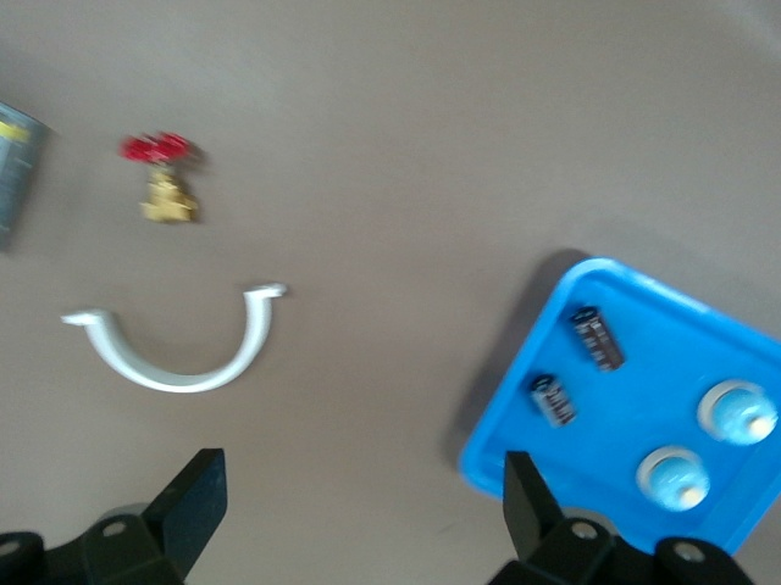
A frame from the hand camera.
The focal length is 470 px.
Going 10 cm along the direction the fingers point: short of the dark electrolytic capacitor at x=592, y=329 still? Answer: yes
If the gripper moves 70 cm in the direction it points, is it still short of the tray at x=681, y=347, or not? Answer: no
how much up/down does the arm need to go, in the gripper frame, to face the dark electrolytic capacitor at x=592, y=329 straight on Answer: up by 0.7 cm
